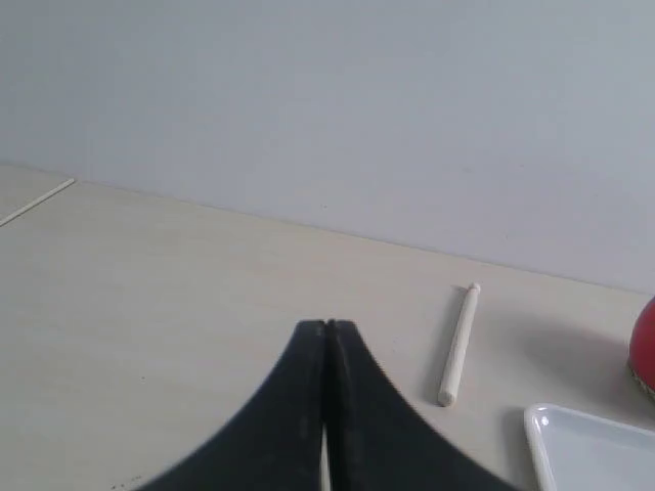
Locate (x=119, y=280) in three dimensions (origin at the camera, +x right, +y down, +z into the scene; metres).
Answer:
(-0.206, 0.058, 0.506)

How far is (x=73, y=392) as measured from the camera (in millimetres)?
368

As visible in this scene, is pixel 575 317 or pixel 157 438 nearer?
pixel 157 438

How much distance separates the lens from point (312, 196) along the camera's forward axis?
2.236ft

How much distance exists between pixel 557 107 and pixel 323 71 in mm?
280

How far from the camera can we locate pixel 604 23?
1.830ft

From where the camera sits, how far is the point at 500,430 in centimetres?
40.8

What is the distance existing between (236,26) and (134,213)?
0.27m

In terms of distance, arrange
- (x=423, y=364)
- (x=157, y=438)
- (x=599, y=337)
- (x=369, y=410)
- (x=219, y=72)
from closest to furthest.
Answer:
(x=369, y=410) → (x=157, y=438) → (x=423, y=364) → (x=599, y=337) → (x=219, y=72)

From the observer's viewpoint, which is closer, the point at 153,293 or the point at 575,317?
the point at 153,293

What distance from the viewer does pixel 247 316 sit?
1.598ft

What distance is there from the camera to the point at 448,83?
1.969 ft

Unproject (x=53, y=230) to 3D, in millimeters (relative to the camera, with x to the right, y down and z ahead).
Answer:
(-308, 9, 575)

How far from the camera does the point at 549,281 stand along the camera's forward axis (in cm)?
67.4

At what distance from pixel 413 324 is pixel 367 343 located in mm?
68

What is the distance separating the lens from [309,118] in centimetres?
63.4

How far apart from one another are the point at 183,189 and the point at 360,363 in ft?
2.10

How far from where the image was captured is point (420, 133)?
0.63m

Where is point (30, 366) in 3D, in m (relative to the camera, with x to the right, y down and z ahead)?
(-0.223, 0.108, 0.384)

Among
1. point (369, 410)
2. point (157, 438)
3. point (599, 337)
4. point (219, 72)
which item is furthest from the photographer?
point (219, 72)

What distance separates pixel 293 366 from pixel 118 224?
22.73 inches

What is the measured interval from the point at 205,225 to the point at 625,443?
49.8 cm

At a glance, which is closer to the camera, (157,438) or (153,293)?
(157,438)
